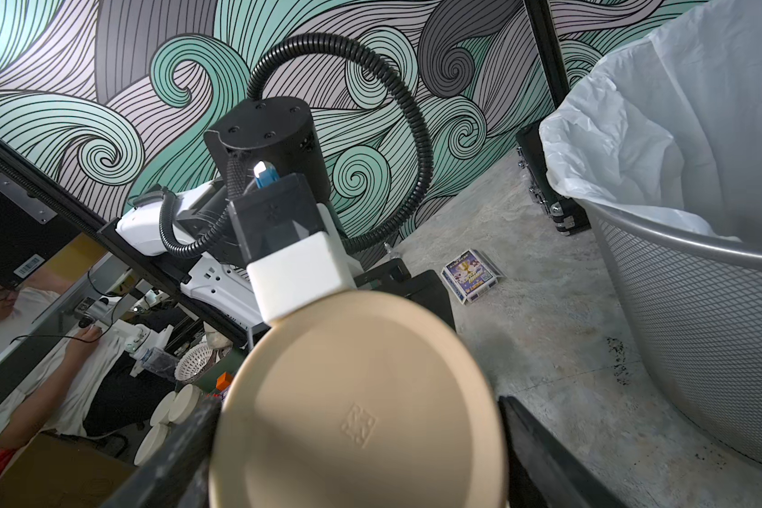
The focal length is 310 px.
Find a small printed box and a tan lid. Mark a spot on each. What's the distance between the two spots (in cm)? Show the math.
Small printed box: at (470, 276), depth ≈ 56.9 cm
Tan lid: at (358, 426), depth ≈ 8.1 cm
Difference across the image ≈ 20.3 cm
Depth difference = 56.9 − 8.1 = 48.8 cm
Distance = √(difference across the image² + depth difference²) = √(20.3² + 48.8²) = 52.9 cm
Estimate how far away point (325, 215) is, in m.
0.12
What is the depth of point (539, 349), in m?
0.42
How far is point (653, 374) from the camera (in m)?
0.31
